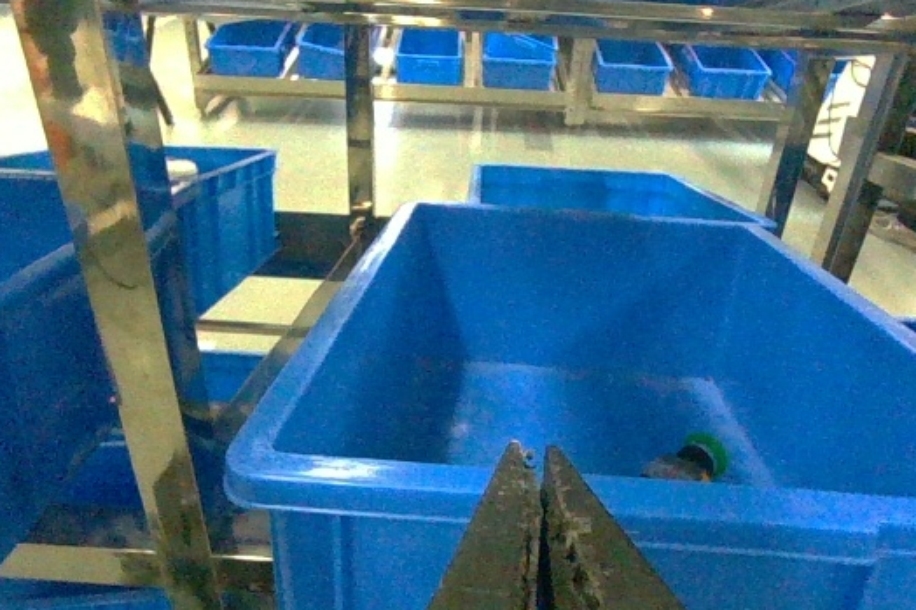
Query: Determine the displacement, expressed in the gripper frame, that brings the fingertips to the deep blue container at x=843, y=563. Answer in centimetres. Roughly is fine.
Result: To land the fingertips on the deep blue container at x=843, y=563, translate the gripper 13 cm to the right, 14 cm down and 10 cm forward.
